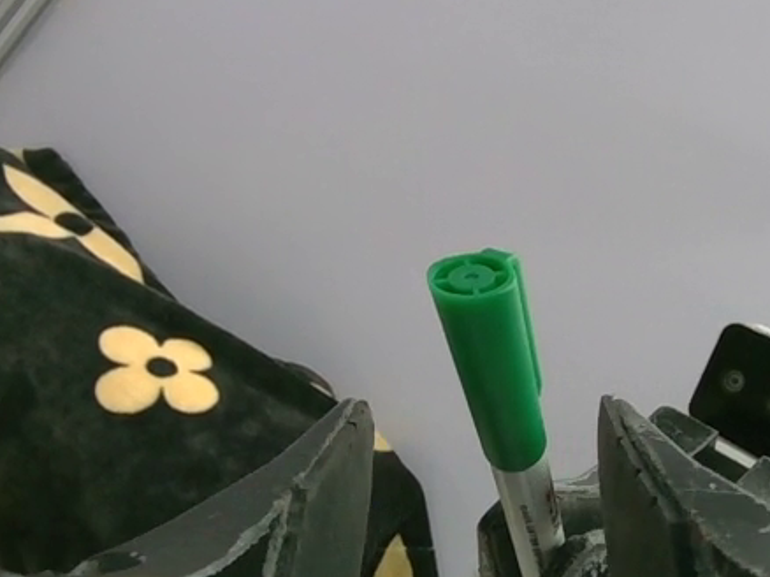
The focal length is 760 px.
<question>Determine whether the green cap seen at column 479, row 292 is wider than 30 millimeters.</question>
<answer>no</answer>
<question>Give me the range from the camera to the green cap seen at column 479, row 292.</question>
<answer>107 millimeters</answer>
